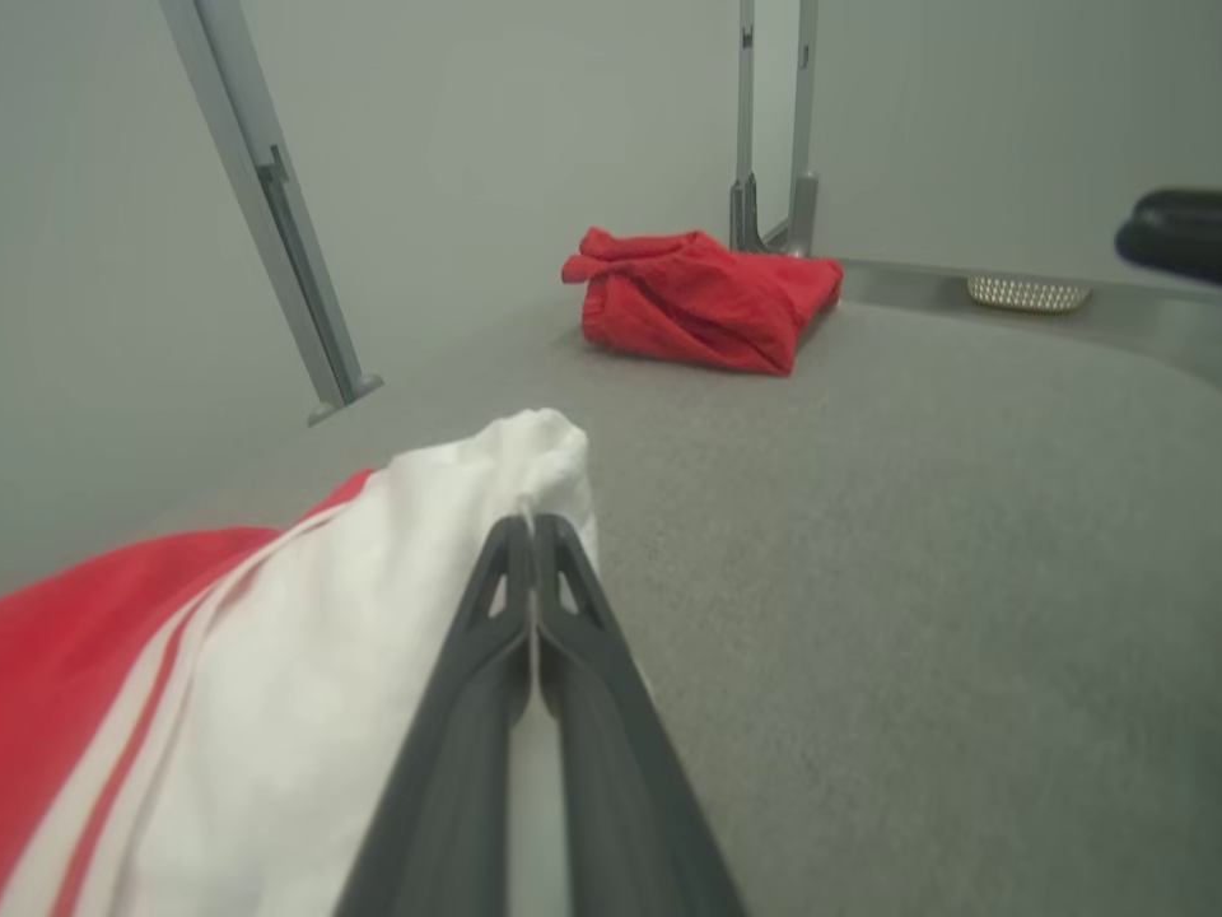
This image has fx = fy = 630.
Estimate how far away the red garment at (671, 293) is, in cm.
39.4
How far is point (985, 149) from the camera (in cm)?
94.2
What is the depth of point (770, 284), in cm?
34.2
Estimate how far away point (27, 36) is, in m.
0.44
